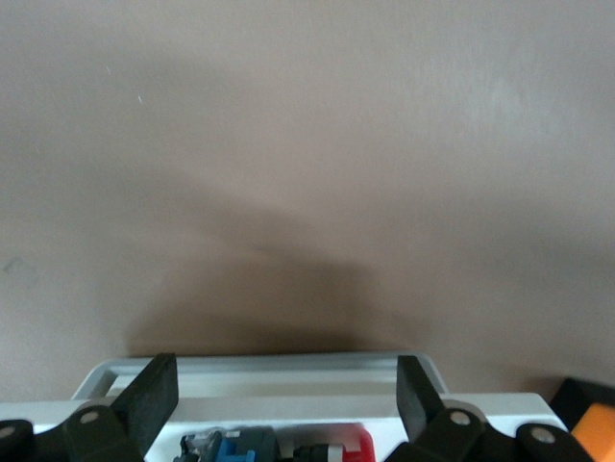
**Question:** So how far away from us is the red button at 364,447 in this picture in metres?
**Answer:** 0.169 m

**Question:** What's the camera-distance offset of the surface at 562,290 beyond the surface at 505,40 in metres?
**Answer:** 0.069 m

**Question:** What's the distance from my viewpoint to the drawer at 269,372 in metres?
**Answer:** 0.309 m

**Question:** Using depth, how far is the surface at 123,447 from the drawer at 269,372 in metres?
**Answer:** 0.233 m

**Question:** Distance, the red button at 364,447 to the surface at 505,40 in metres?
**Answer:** 0.249 m

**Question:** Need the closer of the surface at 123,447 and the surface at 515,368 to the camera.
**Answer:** the surface at 123,447

